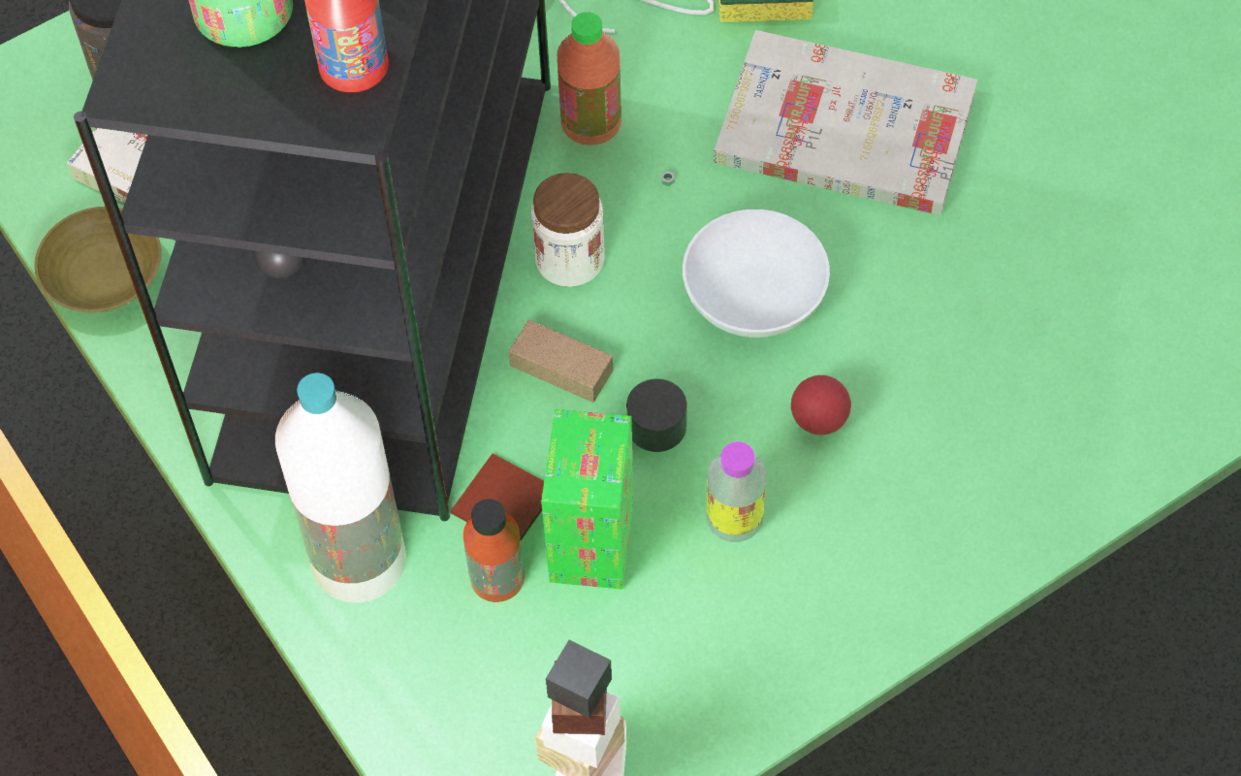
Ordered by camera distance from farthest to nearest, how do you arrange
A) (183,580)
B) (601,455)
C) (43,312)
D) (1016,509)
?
(43,312)
(183,580)
(1016,509)
(601,455)

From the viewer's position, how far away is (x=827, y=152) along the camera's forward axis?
2388 millimetres

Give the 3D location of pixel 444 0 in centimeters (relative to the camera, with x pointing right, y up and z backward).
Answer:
(-14.6, 32.2, -197.0)

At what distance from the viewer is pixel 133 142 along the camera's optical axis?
2.400 meters

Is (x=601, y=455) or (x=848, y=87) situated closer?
(x=601, y=455)

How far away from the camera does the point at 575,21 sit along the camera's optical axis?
2306 millimetres

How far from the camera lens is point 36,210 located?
2.394 m

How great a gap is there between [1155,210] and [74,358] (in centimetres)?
158.0

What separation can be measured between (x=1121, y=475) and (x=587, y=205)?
0.564 m

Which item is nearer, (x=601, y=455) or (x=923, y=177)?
(x=601, y=455)

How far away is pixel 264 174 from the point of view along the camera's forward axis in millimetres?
1884

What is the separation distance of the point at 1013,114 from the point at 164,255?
0.874m

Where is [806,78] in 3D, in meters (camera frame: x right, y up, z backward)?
(0.191, 0.318, -2.436)

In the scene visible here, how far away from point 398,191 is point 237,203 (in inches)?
5.03

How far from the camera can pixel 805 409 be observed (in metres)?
2.208

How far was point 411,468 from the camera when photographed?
2.222 m

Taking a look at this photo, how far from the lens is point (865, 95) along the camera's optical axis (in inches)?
95.41
